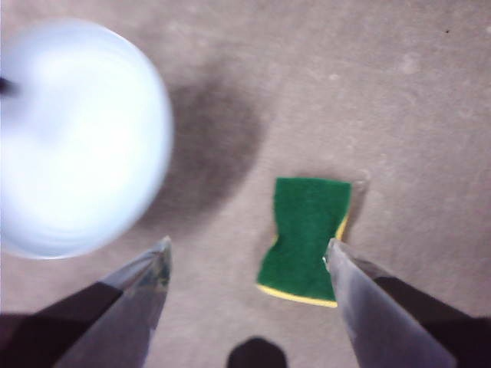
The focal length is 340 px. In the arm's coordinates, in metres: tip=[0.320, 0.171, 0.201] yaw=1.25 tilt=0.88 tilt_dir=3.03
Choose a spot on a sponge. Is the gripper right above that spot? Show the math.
Sponge: at (311, 205)
Where the gripper would land: (302, 314)
Gap right in the image ≈ 0.016 m
Gap up in the image ≈ 0.082 m
Image right, in the arm's axes = (cos(yaw), sin(yaw)) = (cos(1.25), sin(1.25)) = (0.315, 0.949)
Image up, in the arm's axes = (-sin(yaw), cos(yaw)) = (-0.949, 0.315)
Move = gap right * image right + gap up * image up = 0.016 * (0.315, 0.949) + 0.082 * (-0.949, 0.315) = (-0.073, 0.041) m
Target = tip + move = (0.320, 0.171) + (-0.073, 0.041) = (0.247, 0.212) m
Distance to move = sqrt((-0.073)^2 + 0.041^2) = 0.084 m
Lined up (within 0.02 m)? 0.084 >= 0.02, so no
